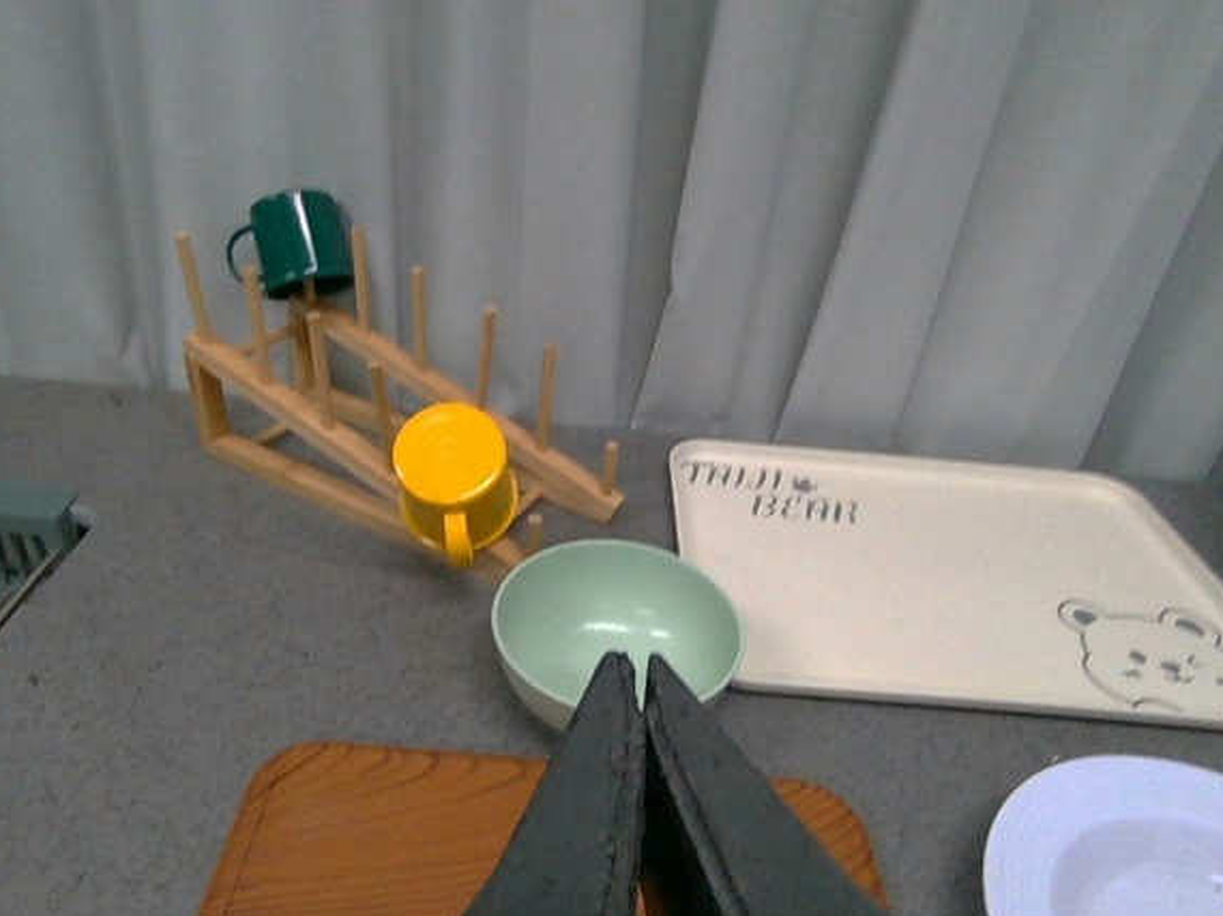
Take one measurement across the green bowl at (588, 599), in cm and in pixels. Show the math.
Actual size ≈ 13.4 cm
Edges: (497, 647), (732, 605)
Size in pixels = √((732 − 497)² + (647 − 605)²) = 239 px
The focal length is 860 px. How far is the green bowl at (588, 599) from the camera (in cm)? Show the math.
Depth = focal length × actual size / size in pixels = 860 × 13.4 / 239 = 48.2 cm
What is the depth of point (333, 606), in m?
0.542
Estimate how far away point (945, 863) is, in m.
0.416
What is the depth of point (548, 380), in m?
0.623
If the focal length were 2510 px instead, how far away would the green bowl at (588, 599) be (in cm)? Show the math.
Depth = focal length × actual size / size in pixels = 2510 × 13.4 / 239 = 140.7 cm
